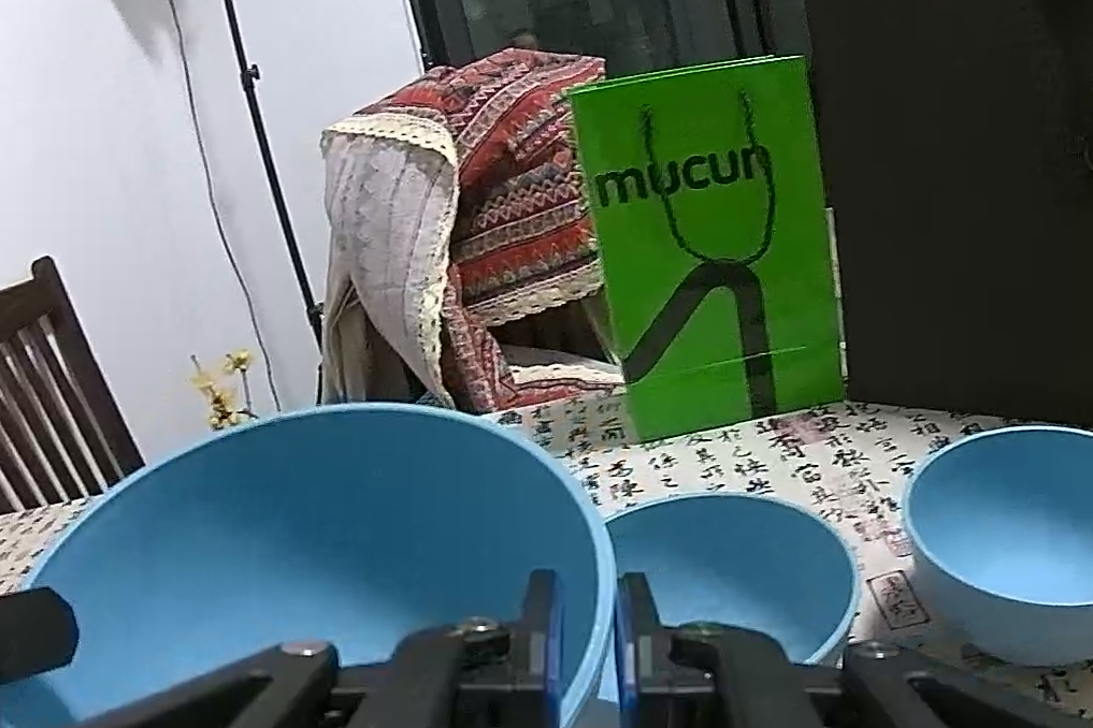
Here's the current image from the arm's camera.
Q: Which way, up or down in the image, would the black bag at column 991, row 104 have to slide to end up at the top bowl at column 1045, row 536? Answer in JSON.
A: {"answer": "down"}
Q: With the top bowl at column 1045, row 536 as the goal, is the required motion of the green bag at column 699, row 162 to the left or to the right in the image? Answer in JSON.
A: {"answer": "right"}
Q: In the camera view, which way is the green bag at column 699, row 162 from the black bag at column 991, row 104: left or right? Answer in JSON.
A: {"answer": "left"}
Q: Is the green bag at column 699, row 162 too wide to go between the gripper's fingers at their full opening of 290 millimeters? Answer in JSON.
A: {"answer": false}
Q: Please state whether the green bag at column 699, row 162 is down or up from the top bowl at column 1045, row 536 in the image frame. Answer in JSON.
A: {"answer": "up"}
